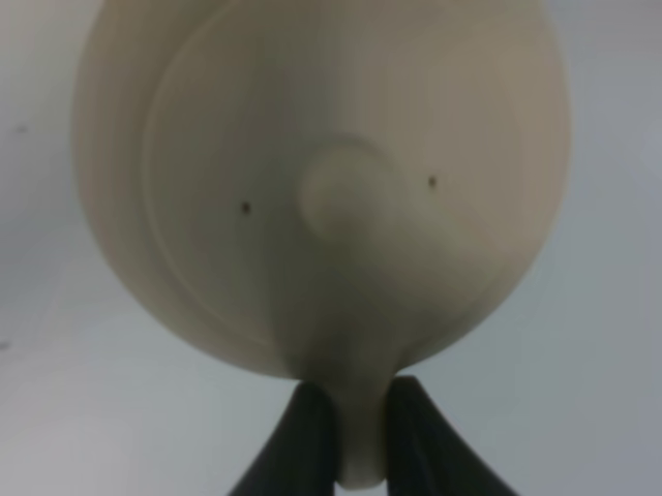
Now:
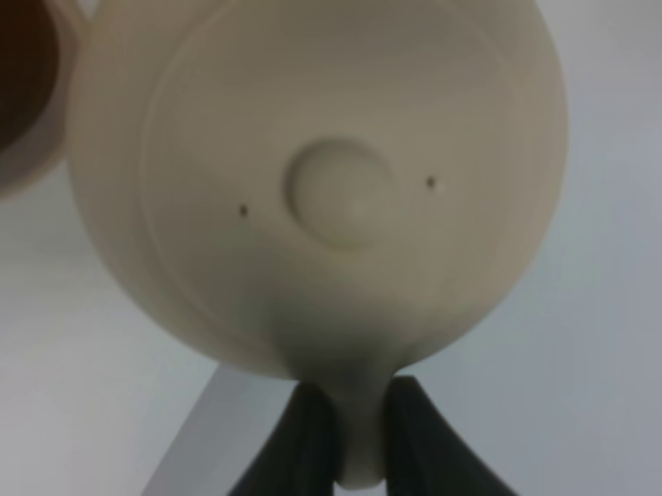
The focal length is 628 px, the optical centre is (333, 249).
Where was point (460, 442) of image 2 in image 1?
on the gripper
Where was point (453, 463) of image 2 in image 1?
on the gripper
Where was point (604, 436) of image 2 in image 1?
out of view
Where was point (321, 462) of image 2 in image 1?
on the gripper
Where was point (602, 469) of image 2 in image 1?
out of view
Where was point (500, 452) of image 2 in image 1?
out of view
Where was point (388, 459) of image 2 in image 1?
on the gripper
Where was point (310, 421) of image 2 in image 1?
on the gripper
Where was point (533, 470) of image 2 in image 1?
out of view
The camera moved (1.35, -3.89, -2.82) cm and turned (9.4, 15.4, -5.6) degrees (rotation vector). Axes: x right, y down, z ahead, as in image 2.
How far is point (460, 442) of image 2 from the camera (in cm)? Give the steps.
In image 1: it moves with the camera, so can't triangulate
Depth ~ 9.0 cm
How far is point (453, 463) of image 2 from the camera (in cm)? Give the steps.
In image 1: it moves with the camera, so can't triangulate
Depth ~ 8.5 cm
